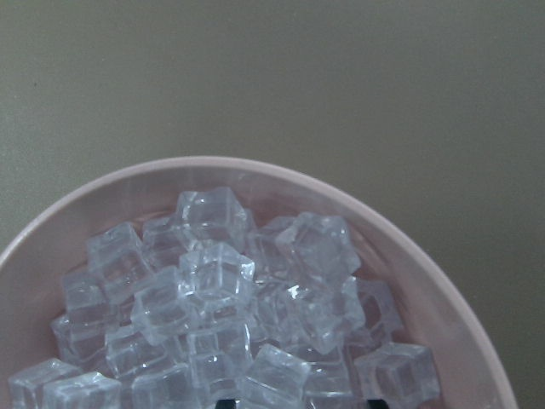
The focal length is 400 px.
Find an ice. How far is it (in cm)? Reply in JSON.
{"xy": [88, 391], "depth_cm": 16.9}
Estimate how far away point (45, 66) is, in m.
0.26
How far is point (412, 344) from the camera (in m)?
0.16
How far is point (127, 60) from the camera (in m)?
0.25
